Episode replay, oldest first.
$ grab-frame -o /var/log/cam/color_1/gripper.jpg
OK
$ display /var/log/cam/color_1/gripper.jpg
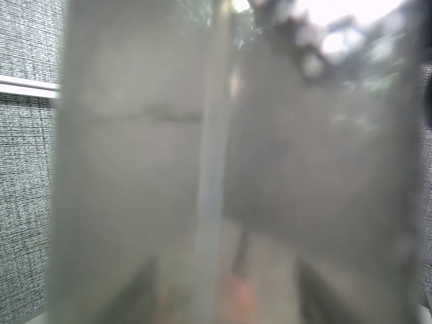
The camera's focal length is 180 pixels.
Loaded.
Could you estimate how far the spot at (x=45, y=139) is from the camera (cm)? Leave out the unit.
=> 41.1
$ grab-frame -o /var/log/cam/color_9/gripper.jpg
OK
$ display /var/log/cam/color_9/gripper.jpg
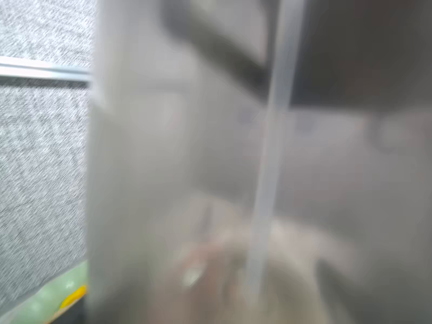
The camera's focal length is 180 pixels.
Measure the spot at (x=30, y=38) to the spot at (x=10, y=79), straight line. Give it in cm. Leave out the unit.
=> 9.1
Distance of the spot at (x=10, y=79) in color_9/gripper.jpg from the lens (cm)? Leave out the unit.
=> 37.1
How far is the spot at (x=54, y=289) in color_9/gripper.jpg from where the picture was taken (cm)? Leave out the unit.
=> 38.2
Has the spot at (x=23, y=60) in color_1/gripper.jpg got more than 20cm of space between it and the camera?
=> Yep
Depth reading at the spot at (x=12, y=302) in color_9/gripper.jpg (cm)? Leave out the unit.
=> 41.7
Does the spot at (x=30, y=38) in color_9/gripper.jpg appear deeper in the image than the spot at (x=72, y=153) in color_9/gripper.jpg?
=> Nope
